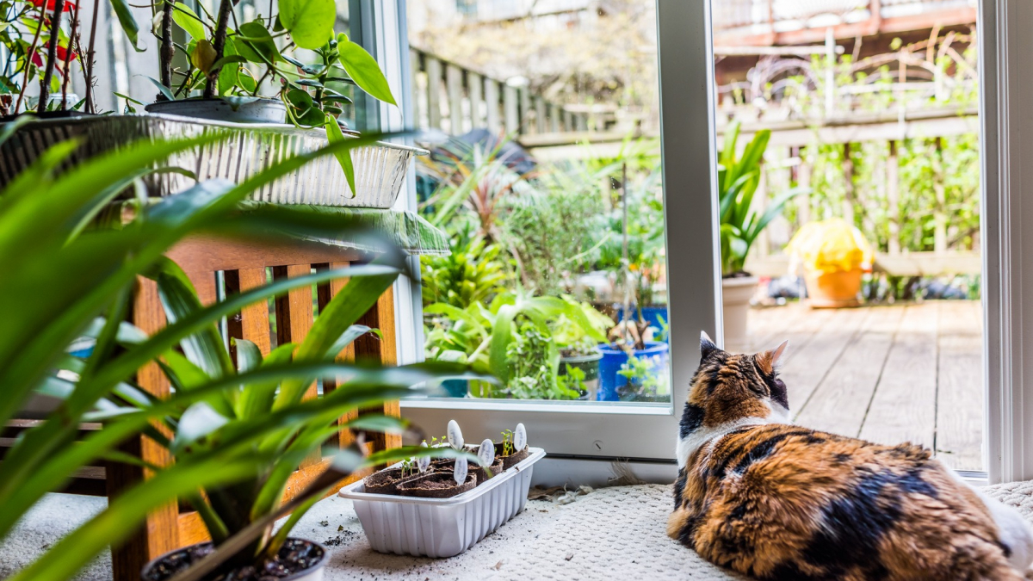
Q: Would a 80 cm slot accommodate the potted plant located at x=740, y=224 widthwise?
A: yes
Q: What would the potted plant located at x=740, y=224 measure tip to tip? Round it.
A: approx. 78 cm
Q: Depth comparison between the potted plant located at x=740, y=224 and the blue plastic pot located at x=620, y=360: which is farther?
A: the potted plant
